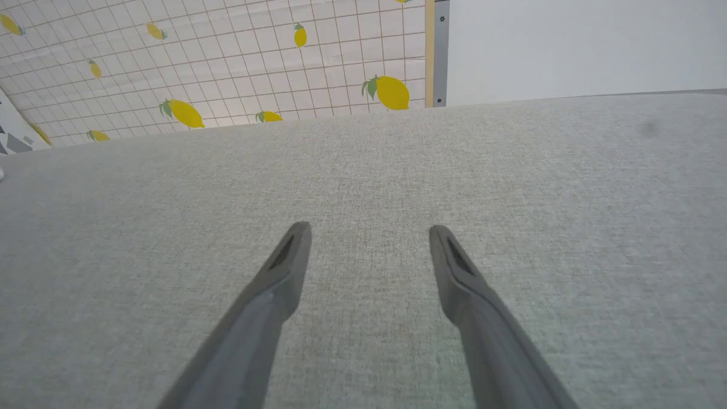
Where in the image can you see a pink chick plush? No pink chick plush in this image
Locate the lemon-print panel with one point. x=244, y=53
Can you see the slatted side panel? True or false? False
